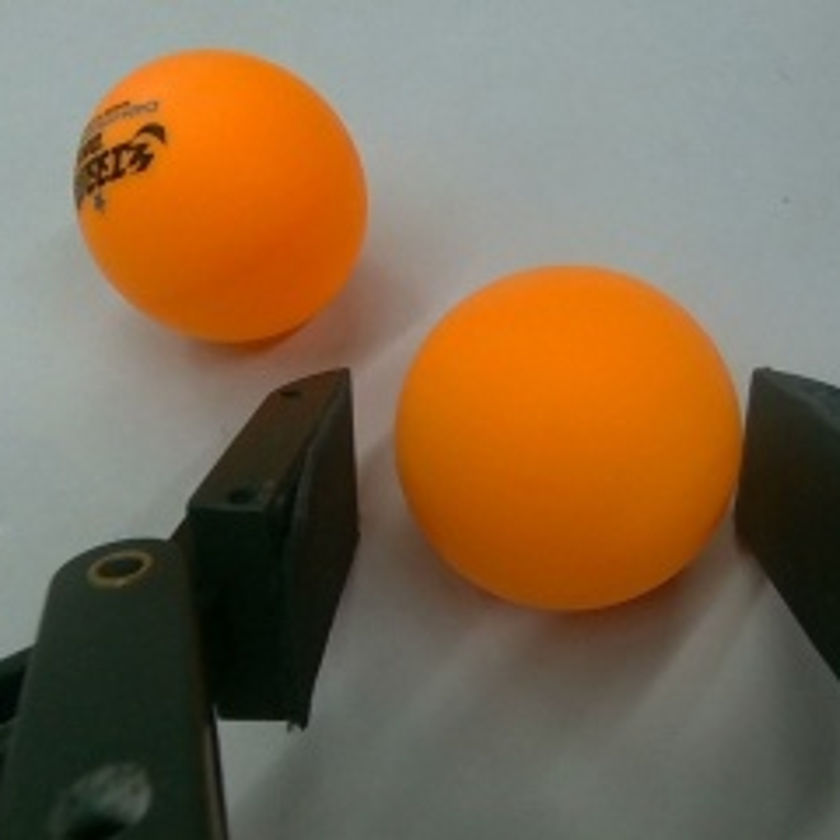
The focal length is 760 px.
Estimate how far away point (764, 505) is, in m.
0.089
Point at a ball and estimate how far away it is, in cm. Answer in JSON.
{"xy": [568, 411], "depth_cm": 7.4}
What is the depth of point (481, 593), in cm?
10.3
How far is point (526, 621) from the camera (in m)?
0.101
